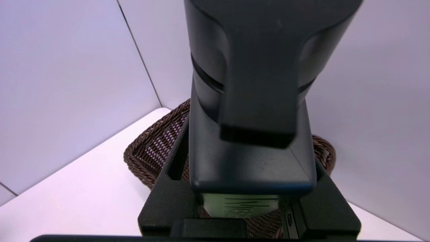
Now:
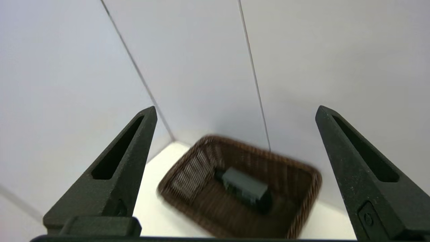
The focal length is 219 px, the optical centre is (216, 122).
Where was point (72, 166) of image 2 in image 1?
[29, 117]
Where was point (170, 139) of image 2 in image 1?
[157, 106]
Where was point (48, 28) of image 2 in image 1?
out of view
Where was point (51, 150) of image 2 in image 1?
[1, 92]
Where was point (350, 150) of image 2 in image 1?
on the gripper
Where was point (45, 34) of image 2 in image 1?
out of view
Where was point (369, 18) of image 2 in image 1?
out of view
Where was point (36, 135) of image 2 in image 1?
out of view
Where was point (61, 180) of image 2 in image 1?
[15, 133]
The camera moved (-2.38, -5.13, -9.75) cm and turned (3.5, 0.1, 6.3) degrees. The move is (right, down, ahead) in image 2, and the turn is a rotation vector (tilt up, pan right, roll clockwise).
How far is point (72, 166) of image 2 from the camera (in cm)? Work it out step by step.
Match in image 1: (29, 117)
Lens distortion: small
Without the rotation = (29, 117) rotated by (-3.5, -0.1, -6.3) degrees = (29, 151)
Parallax in x = 29 - 72 = -43 px
Pixels from centre = 29 - 216 = -187 px
Depth = (focal length × move right - pixels from centre × move ahead) / parallax = (219 × (-2.38) - (-187) × (-9.75)) / (-43) = (-521.22 - 1823.25) / (-43) = -2344.47 / (-43) = 54.5 cm
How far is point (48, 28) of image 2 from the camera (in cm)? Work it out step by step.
Match in image 1: out of view, so can't triangulate
Depth by eye ≈ 45.4 cm
